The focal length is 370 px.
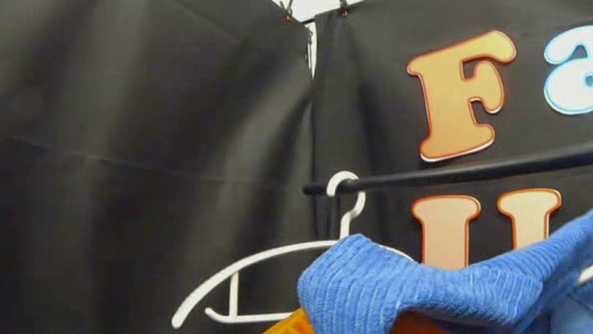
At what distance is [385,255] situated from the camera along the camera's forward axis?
5.01 inches

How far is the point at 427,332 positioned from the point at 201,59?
0.77 metres

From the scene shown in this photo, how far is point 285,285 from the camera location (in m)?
0.84

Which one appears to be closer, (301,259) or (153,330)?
(153,330)

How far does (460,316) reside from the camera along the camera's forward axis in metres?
0.11

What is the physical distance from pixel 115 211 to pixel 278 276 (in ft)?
1.38

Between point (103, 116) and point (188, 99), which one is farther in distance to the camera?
point (188, 99)

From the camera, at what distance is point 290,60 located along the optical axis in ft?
3.33

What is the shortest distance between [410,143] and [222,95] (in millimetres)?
449

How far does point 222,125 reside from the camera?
0.79 metres

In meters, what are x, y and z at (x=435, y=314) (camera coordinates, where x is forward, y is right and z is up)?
(0.106, 0.043, -0.058)

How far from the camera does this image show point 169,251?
0.64 m

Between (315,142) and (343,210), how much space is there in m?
0.54

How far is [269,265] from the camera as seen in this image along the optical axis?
0.82 m

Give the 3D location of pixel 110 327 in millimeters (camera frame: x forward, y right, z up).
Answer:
(506, -326, -322)

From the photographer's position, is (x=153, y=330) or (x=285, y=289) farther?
(x=285, y=289)

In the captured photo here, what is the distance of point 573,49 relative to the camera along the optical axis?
1.908 ft
